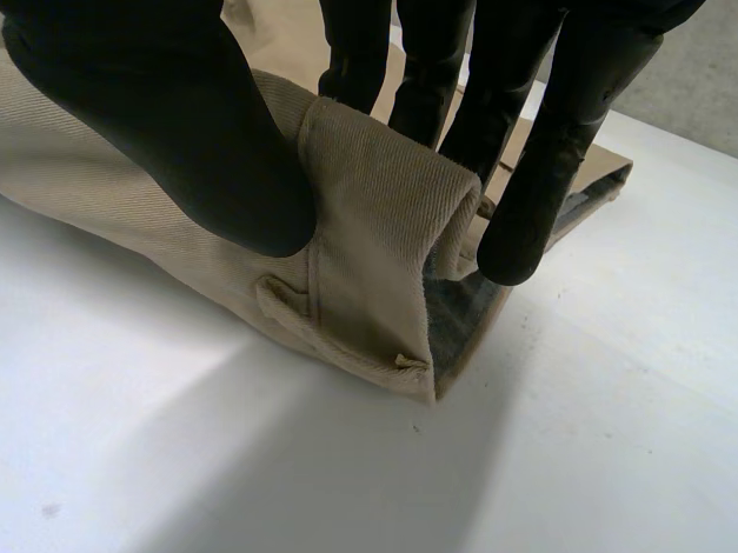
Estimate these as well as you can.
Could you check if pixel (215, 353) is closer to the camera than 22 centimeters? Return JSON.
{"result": true}
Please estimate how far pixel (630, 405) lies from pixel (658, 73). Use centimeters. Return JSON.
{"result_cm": 58.5}
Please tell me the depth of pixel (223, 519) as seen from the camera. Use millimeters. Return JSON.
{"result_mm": 115}
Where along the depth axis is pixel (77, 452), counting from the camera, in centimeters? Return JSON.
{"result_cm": 12.0}
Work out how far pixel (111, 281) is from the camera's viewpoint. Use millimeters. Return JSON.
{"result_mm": 168}
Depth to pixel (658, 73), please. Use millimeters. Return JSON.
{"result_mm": 593}
